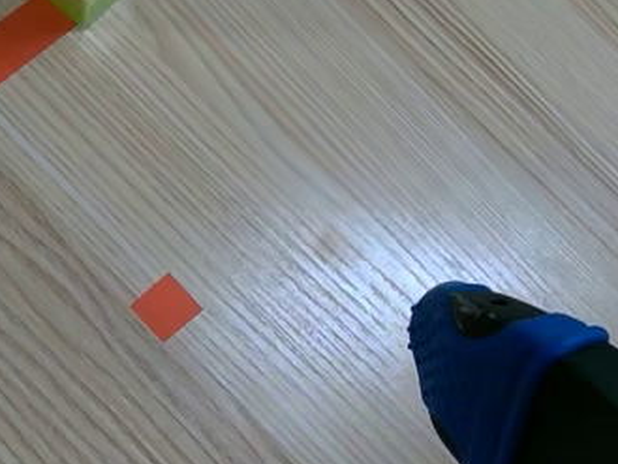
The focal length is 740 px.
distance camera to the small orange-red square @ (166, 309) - 27.6 cm
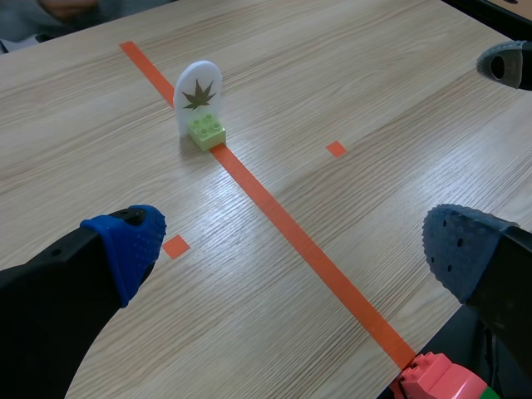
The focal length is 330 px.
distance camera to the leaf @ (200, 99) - 35.3 cm
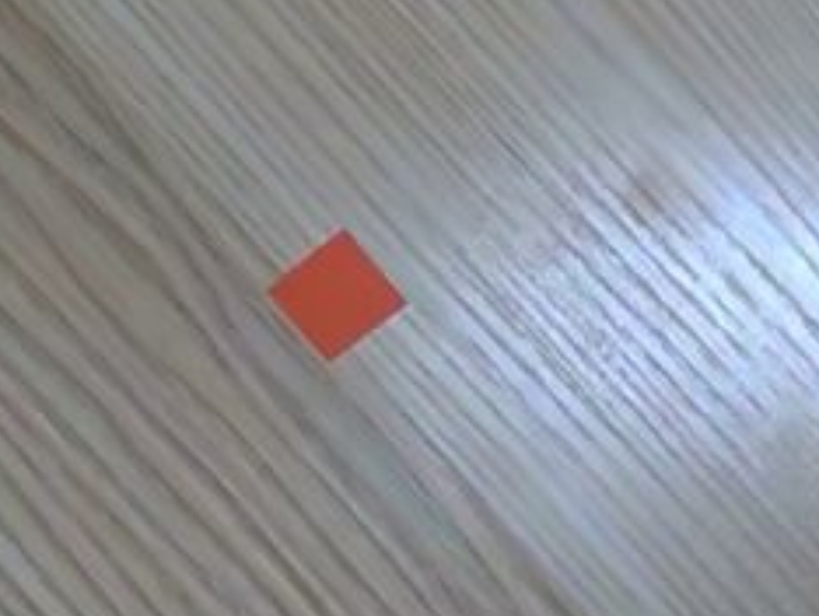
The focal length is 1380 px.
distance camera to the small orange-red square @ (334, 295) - 26.8 cm
